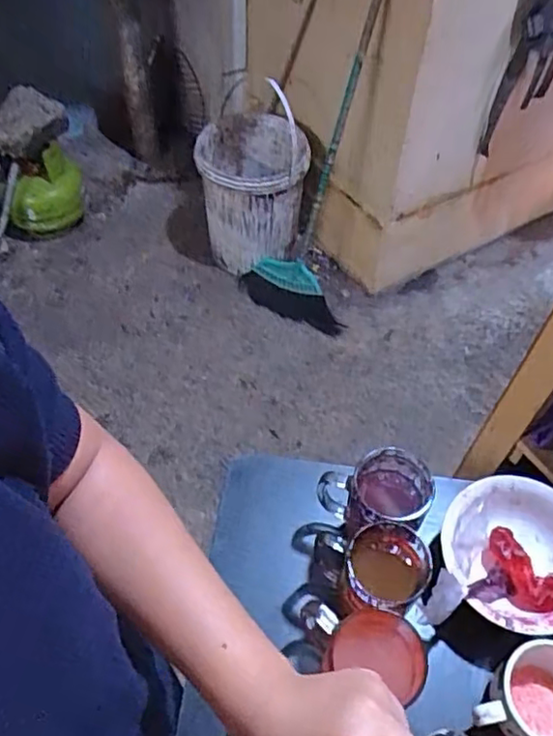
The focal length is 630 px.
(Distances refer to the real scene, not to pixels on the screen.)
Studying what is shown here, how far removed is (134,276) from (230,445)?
604 millimetres

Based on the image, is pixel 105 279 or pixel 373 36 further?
pixel 105 279

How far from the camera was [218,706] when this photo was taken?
370 millimetres

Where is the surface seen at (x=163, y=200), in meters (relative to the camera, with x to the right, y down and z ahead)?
(-0.335, -0.499, 1.905)

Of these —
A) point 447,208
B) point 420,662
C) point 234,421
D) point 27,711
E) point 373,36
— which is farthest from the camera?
point 447,208

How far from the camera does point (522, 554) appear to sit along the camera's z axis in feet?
2.101

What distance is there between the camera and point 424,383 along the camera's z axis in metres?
1.604

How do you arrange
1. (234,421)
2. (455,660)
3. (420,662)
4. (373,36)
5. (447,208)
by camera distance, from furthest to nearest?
(447,208) → (234,421) → (373,36) → (455,660) → (420,662)

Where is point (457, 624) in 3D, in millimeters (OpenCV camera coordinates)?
(176, 250, 609)

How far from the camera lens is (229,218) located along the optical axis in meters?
1.626

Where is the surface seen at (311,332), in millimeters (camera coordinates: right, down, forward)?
(95, -95, 1703)

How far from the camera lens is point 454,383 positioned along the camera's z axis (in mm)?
1607

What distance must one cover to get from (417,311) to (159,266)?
0.733 metres

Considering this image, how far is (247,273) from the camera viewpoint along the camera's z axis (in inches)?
68.53

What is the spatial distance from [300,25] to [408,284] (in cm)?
73.6

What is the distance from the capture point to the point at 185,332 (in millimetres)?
1675

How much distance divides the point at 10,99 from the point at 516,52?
123.0 cm

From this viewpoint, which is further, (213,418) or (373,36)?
(213,418)

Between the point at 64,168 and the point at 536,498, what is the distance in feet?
4.882

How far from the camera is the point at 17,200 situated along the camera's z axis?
5.609ft

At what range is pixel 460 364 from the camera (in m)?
1.658

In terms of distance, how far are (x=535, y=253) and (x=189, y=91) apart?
111.7 centimetres

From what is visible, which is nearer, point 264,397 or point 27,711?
point 27,711
